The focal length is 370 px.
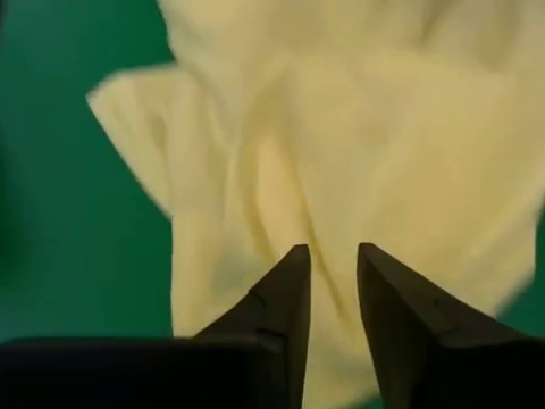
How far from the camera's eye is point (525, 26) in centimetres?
18.7

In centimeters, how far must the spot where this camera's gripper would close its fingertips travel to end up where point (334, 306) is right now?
4.9

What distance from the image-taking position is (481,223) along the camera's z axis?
0.16 m

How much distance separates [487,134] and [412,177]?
0.144 ft

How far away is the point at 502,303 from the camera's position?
15.4 cm

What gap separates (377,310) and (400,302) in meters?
0.02

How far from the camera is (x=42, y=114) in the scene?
0.664 feet

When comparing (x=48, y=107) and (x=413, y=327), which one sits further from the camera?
(x=48, y=107)

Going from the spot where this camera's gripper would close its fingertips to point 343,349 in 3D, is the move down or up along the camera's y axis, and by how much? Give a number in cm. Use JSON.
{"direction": "down", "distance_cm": 3.9}

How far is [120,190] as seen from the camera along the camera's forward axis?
7.34 inches

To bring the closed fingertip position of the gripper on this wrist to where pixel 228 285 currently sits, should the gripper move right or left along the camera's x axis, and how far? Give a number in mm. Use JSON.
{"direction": "left", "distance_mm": 37}

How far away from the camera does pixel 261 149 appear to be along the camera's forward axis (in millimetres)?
176

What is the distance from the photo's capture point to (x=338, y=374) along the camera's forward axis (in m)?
0.15

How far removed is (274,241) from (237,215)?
0.02 metres

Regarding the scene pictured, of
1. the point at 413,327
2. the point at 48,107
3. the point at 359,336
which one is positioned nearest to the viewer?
the point at 413,327

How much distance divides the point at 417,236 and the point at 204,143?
10.7 cm

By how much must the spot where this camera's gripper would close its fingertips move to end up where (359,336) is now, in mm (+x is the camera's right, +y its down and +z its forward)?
(17, 35, 39)

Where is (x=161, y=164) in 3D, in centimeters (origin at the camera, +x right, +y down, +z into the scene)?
(-5.3, -1.9, 18.1)

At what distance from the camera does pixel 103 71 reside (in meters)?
0.21

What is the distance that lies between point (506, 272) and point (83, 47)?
248mm

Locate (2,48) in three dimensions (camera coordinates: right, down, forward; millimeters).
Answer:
(-150, -87, 217)

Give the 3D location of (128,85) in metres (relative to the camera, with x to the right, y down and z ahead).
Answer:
(-0.072, -0.060, 0.193)

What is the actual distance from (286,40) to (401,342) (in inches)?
6.50

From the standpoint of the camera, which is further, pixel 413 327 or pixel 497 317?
pixel 497 317

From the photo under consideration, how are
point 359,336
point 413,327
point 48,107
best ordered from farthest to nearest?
1. point 48,107
2. point 359,336
3. point 413,327

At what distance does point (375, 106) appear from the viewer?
0.18 metres
